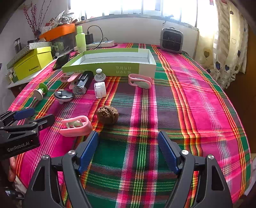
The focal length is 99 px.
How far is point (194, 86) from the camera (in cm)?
20.2
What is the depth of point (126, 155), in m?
0.10
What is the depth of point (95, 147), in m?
0.10
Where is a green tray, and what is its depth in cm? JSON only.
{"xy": [112, 70], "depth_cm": 21.1}
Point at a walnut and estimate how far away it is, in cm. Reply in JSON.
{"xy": [107, 115], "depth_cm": 12.1}
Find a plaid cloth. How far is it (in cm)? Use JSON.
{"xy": [184, 99], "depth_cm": 16.9}
